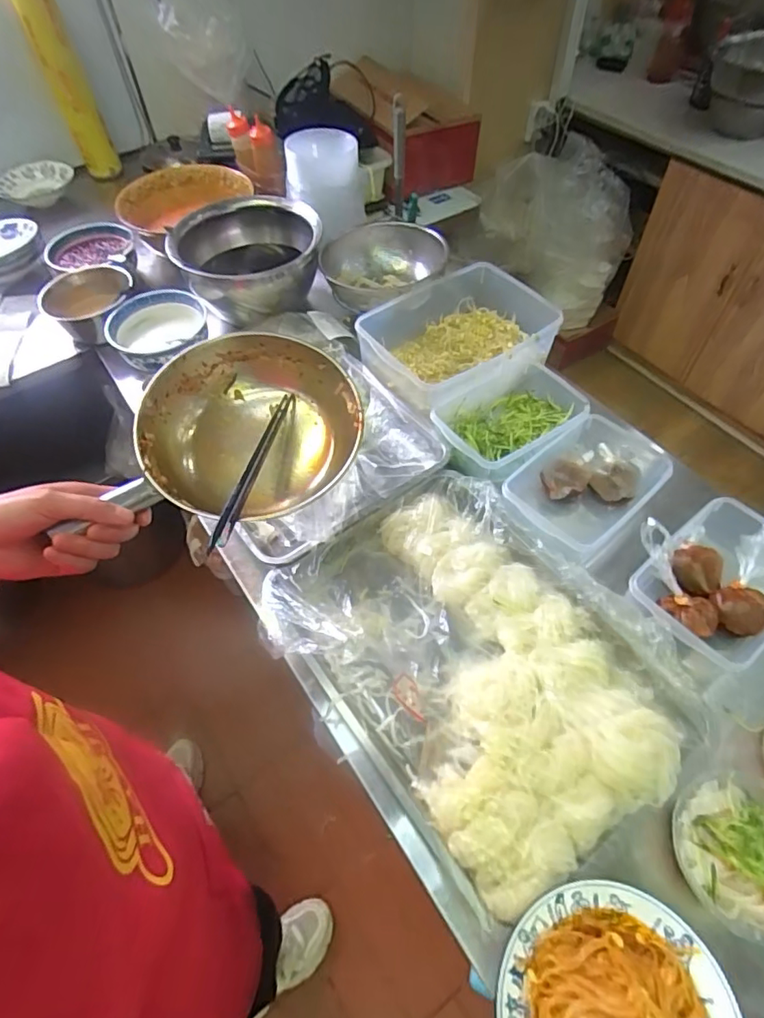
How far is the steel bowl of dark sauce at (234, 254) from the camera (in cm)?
108.7
